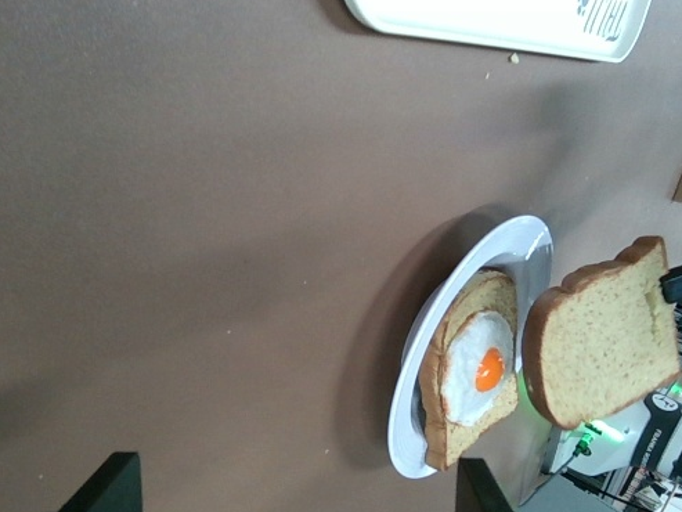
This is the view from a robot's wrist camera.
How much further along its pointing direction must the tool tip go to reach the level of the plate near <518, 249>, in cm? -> 24.7cm forward.
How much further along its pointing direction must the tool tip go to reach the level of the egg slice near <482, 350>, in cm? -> 24.1cm forward.
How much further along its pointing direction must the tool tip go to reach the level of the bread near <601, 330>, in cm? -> 27.5cm forward.
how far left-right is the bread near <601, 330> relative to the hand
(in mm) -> Just about 229mm to the right.
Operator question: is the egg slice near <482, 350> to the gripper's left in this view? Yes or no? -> No
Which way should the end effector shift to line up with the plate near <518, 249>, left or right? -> From what I can see, right.
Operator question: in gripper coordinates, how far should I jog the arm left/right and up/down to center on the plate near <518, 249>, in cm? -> It's 14.9cm to the right and 6.7cm up.
